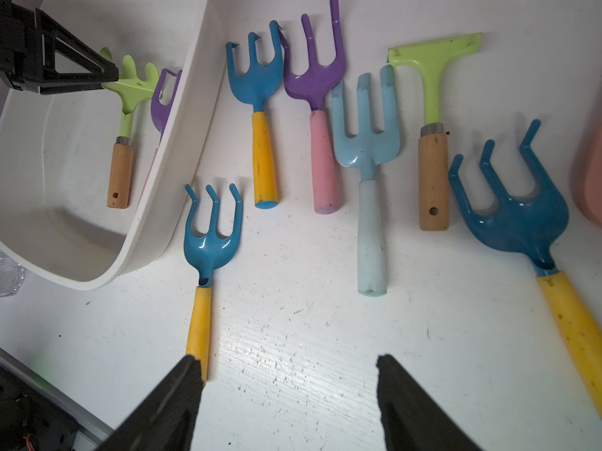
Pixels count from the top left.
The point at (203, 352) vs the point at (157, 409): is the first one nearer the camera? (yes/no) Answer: no
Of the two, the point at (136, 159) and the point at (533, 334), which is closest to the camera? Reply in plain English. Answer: Weighing the point at (136, 159) against the point at (533, 334) for camera distance, the nearer is the point at (533, 334).
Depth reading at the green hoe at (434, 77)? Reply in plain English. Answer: Seen from the camera, the green hoe at (434, 77) lies at a depth of 23.6 centimetres.
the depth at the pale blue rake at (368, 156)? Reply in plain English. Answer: Looking through the camera, the pale blue rake at (368, 156) is about 25.5 centimetres away.
